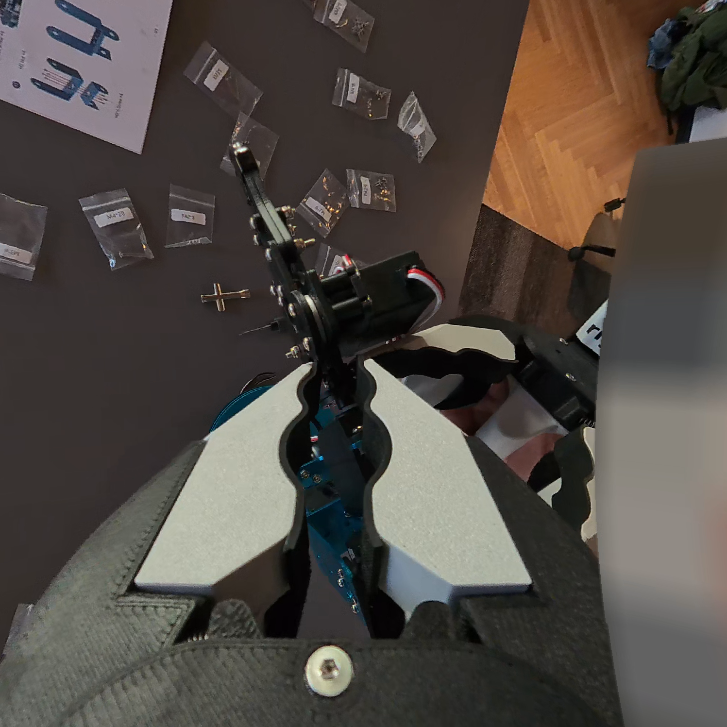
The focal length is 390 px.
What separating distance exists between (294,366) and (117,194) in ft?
0.721

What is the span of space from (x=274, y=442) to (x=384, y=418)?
0.029 metres

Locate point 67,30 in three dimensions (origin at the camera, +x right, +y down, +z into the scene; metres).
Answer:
(-0.245, -0.271, 0.337)

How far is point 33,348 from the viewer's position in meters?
0.316

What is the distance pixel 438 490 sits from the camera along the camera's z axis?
8.0 cm

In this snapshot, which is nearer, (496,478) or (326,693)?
(326,693)

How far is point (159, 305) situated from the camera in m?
0.360

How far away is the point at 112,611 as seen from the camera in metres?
0.055

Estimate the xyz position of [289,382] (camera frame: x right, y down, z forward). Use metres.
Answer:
(-0.022, 0.007, 0.116)

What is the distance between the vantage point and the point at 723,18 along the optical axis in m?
2.269

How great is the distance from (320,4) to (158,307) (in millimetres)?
355

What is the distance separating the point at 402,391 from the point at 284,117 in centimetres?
40.7

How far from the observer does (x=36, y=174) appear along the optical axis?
1.065 feet

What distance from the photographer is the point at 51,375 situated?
1.053ft

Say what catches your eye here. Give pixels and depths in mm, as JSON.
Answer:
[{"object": "black servo", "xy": [380, 285], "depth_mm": 142}, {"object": "dark table", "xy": [26, 386], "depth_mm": 313}, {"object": "metal cross wrench", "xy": [223, 295], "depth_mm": 380}, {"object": "printed instruction sheet", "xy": [26, 18], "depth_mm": 326}]

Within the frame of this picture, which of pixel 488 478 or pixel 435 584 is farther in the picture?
pixel 488 478

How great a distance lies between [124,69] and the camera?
356mm

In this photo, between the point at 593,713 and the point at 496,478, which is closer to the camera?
the point at 593,713
